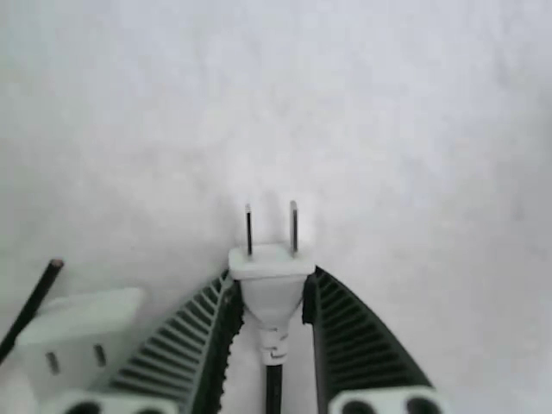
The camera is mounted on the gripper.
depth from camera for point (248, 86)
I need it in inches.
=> Roughly 4.3 inches from the viewpoint.
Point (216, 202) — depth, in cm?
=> It's 11.6 centimeters away.
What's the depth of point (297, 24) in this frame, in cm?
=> 10.8 centimeters or so.
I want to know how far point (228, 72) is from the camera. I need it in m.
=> It's roughly 0.109 meters from the lens.
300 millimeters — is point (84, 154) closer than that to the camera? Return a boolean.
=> true
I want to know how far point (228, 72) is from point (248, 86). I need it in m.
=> About 0.007 meters.
